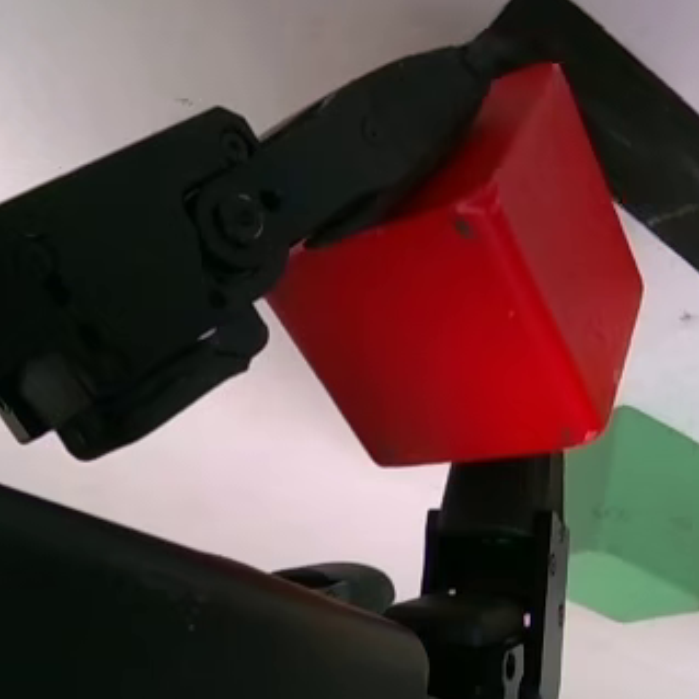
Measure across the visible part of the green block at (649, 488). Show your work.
Real size ≈ 6.4 cm
Edge pixels: (649, 417), (649, 619)
Size in the image = 619 - 417 = 202 px
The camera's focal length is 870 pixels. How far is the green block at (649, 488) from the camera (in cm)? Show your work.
Distance from the camera = focal length · real size / size in the image = 870 · 6.4 / 202 = 27.6 cm
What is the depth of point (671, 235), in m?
0.196
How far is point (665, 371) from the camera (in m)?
0.243
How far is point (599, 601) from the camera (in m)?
0.278
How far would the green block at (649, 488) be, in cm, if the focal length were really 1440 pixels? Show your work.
Distance from the camera = focal length · real size / size in the image = 1440 · 6.4 / 202 = 45.6 cm
